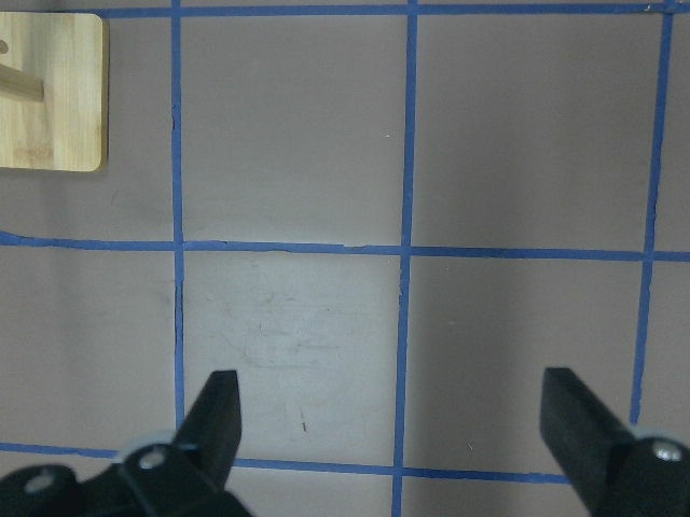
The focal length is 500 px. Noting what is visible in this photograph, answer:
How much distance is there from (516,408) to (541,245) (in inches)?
6.79

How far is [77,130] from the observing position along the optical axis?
1.722 feet

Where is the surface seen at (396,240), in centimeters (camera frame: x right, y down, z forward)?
(4.3, -1.6, 51.8)

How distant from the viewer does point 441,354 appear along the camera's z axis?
1.725 feet

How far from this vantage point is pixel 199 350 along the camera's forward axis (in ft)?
1.785

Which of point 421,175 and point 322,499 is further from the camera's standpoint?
point 322,499

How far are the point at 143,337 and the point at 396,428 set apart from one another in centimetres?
28.9

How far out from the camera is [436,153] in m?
0.507

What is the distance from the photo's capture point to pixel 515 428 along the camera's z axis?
52.8cm

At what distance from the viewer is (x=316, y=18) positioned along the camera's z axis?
503 millimetres

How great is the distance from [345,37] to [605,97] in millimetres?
261

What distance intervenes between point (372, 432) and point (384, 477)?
2.05 inches

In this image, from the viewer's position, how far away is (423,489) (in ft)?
1.777

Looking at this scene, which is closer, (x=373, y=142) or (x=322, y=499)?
(x=373, y=142)

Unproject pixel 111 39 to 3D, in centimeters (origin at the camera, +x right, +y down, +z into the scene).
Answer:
(-25.0, -22.5, 51.9)

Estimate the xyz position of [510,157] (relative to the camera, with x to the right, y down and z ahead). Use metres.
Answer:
(0.156, -0.099, 0.502)

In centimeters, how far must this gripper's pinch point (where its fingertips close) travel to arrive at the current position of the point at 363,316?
36.9

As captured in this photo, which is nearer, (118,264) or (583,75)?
(583,75)

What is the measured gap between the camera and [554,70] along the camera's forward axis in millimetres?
491

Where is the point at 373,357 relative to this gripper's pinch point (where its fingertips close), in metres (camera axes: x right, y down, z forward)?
(0.009, 0.067, 0.372)

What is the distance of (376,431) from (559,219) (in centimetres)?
29.0

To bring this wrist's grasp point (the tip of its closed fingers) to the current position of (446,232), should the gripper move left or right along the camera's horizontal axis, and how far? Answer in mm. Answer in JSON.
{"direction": "right", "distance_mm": 83}

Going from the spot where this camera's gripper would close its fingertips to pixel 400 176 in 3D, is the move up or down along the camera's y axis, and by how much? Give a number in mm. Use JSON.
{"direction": "up", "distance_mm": 120}

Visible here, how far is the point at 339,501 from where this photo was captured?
0.550 m

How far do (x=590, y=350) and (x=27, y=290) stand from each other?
0.603m
